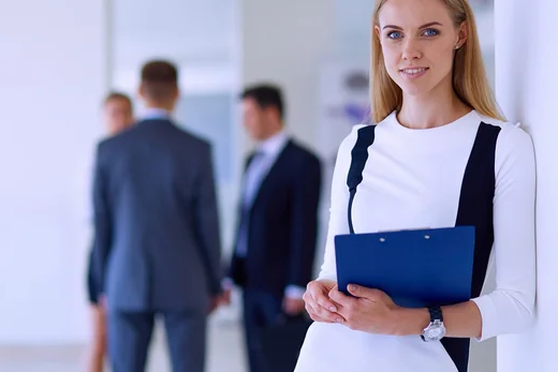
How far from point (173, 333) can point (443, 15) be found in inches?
102

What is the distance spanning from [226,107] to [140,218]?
10.6 m

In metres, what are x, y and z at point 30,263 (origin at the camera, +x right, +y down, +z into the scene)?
(-1.97, 0.61, 6.43)

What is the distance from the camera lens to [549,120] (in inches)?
55.2

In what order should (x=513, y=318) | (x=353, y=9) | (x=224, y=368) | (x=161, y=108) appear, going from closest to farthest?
(x=513, y=318) → (x=161, y=108) → (x=224, y=368) → (x=353, y=9)

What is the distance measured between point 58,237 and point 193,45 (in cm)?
788

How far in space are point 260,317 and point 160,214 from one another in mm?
835

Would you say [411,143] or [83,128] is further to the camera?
[83,128]

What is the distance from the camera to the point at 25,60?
250 inches

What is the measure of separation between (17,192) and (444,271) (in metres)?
5.49

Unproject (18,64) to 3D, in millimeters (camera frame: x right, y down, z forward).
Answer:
(-2040, -951, 6357)

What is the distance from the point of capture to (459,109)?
163 cm

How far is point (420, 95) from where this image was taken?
64.2 inches

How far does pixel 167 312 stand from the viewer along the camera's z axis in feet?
12.3

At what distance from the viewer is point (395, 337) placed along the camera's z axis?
151 cm

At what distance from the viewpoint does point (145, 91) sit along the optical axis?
3813 mm

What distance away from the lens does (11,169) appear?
6353 millimetres

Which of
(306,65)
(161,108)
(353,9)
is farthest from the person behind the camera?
(353,9)

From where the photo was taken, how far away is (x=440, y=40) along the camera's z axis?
1.56 m

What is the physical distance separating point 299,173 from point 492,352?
2046 millimetres

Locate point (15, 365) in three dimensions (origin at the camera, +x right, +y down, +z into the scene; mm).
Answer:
(-1957, 1331, 6015)

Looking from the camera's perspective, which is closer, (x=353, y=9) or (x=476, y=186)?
(x=476, y=186)

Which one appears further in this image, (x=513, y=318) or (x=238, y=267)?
(x=238, y=267)
